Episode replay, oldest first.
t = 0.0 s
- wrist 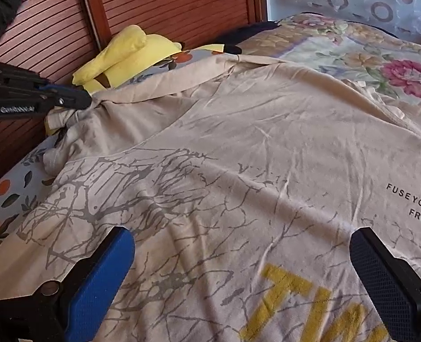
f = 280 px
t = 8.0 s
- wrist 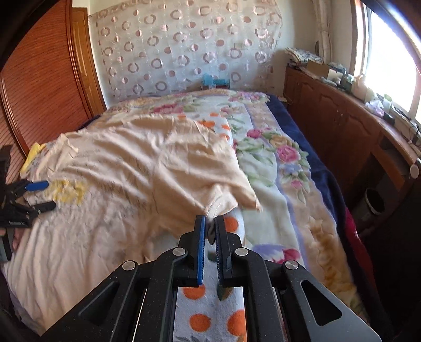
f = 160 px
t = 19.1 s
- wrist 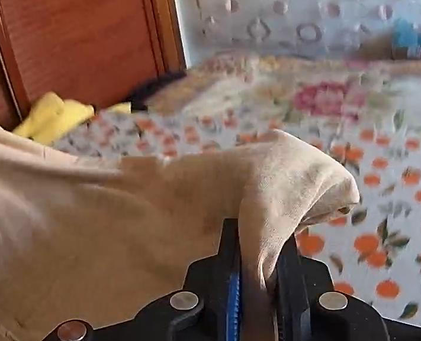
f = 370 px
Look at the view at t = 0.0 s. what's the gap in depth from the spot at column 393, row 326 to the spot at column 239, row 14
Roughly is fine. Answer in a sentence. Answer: The spot at column 239, row 14 sits deeper in the scene than the spot at column 393, row 326, by 999 millimeters.
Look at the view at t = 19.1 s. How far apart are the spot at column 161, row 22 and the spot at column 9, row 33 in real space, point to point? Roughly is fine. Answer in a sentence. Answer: Going straight from the spot at column 161, row 22 to the spot at column 9, row 33 covers 757 millimeters.
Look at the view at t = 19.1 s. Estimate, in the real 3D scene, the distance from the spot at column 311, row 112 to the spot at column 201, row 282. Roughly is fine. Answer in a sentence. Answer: The straight-line distance between the spot at column 311, row 112 and the spot at column 201, row 282 is 996 millimeters.
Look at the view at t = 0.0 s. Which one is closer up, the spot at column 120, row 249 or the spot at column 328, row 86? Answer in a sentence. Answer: Looking at the spot at column 120, row 249 and the spot at column 328, row 86, what sits nearer the lens is the spot at column 120, row 249.
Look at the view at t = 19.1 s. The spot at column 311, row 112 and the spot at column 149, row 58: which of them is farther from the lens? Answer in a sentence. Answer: From the camera's viewpoint, the farther of the spot at column 311, row 112 and the spot at column 149, row 58 is the spot at column 149, row 58.
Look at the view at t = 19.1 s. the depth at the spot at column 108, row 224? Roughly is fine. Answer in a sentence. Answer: The depth at the spot at column 108, row 224 is 172 millimeters.
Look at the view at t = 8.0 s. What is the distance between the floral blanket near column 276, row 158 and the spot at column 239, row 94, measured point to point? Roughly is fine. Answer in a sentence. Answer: From the floral blanket near column 276, row 158 to the spot at column 239, row 94 it is 807 millimeters.
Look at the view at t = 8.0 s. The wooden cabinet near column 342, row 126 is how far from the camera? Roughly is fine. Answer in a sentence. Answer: From the lens, the wooden cabinet near column 342, row 126 is about 799 millimeters away.
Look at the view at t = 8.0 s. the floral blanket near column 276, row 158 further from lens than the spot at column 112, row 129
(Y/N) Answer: Y
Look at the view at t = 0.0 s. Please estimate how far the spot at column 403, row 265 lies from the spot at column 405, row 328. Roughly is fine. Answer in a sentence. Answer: The distance from the spot at column 403, row 265 to the spot at column 405, row 328 is 23 millimeters.
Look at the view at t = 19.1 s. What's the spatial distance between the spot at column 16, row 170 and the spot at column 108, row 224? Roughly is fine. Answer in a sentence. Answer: A straight line from the spot at column 16, row 170 to the spot at column 108, row 224 would be 71 millimeters long.
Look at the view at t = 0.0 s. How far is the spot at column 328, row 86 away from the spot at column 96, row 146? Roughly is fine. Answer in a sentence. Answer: The Euclidean distance from the spot at column 328, row 86 to the spot at column 96, row 146 measures 245 millimeters.
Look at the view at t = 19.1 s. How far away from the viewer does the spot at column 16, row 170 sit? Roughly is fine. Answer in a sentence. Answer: The distance from the camera to the spot at column 16, row 170 is 193 millimeters.
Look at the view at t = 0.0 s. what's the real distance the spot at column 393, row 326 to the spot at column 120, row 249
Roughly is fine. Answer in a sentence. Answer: The actual distance between the spot at column 393, row 326 and the spot at column 120, row 249 is close to 102 millimeters.
